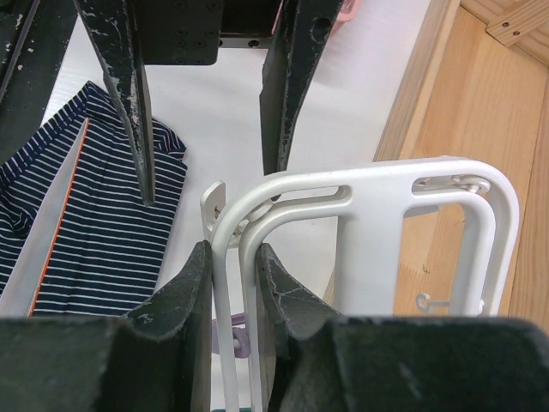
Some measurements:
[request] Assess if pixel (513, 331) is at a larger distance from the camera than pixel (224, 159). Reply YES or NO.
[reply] NO
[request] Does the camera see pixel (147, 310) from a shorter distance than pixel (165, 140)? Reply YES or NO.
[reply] YES
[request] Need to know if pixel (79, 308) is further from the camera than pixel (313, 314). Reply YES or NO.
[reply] YES
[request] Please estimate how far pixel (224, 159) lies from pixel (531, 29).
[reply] approx. 50.1cm
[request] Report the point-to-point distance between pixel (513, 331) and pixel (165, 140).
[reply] approx. 34.6cm
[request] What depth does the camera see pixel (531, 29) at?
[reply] approx. 56.6cm
